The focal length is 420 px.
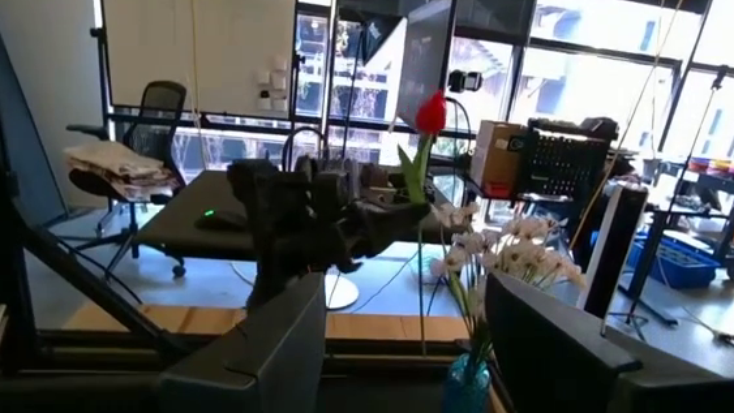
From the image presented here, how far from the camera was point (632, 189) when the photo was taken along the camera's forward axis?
2.179 meters

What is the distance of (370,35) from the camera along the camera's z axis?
3100 mm

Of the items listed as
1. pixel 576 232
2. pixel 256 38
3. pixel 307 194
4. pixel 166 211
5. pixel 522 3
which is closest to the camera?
pixel 307 194

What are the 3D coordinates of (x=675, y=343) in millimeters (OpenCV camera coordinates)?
(1882, 834, 2493)

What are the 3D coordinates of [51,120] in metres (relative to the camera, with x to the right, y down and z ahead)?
(-2.150, -0.585, 2.919)

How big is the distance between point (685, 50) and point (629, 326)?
2527mm

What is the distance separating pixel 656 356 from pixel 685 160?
14.136 ft

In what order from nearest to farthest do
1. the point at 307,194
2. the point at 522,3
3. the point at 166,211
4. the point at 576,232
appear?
the point at 307,194
the point at 166,211
the point at 576,232
the point at 522,3

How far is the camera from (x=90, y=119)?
2953 mm

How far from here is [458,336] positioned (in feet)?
2.594

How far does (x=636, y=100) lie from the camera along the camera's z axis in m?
3.594

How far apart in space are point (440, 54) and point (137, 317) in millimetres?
787

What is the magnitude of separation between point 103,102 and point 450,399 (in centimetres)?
306.5

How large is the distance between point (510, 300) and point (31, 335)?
29.22 inches

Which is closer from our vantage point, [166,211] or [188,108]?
[166,211]

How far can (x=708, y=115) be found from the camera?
366.6cm

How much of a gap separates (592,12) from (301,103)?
2.485m

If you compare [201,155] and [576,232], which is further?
[201,155]

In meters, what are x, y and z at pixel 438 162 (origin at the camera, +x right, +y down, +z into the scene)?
(0.485, -0.297, 2.856)

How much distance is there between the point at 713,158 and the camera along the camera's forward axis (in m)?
3.779

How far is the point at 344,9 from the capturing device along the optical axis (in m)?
3.208

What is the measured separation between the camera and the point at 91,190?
226.1cm

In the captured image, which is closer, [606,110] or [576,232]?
[576,232]
